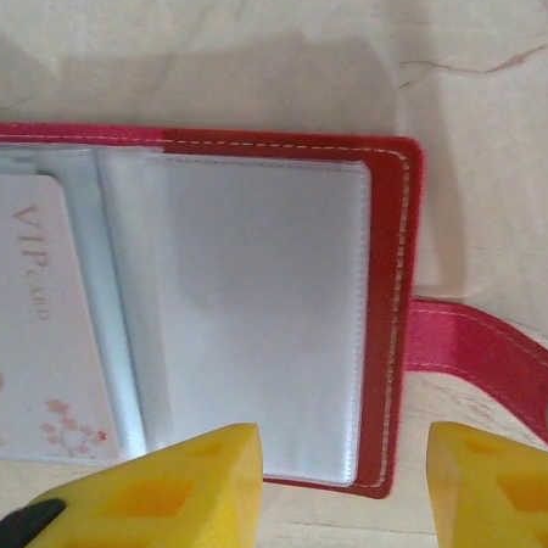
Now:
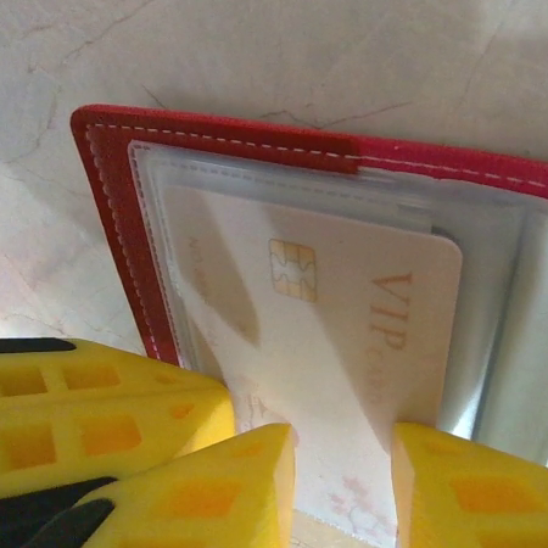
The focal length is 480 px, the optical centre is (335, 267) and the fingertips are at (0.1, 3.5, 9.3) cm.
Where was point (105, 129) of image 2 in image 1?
out of view
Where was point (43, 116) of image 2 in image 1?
out of view
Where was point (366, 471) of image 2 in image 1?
[60, 387]
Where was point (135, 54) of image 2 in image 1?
out of view
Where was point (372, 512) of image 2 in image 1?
[77, 427]
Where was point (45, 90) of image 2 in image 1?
out of view
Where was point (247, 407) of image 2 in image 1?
out of view
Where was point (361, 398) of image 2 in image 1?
[34, 318]
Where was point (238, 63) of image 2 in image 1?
out of view
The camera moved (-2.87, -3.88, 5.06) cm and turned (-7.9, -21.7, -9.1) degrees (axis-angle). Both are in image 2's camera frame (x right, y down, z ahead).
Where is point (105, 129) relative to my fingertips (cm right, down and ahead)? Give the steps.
Same point in image 1: out of view, so can't triangulate
Estimated depth ≈ 8.9 cm
Right of the camera = (x - centre x) × depth / focal length = (105 - 335) × 8.9 / 480 = -4.3 cm
Down from the camera = (y - centre y) × depth / focal length = (129 - 267) × 8.9 / 480 = -2.6 cm
Offset = (right, down, depth) - fingertips = (-4.3, -2.6, 8.9) - (0.1, 3.5, 9.3) = (-4.4, -6.1, -0.4) cm
Would the fingertips close on that exact spot? no
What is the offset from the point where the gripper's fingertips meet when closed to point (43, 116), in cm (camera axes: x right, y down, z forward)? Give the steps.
Same point in image 1: out of view, so can't triangulate
Estimated depth ≈ 11.2 cm
Right of the camera = (x - centre x) × depth / focal length = (43 - 335) × 11.2 / 480 = -6.8 cm
Down from the camera = (y - centre y) × depth / focal length = (116 - 267) × 11.2 / 480 = -3.5 cm
Offset = (right, down, depth) - fingertips = (-6.8, -3.5, 11.2) - (0.1, 3.5, 9.3) = (-6.9, -7.0, 1.9) cm
Would the fingertips close on that exact spot? no
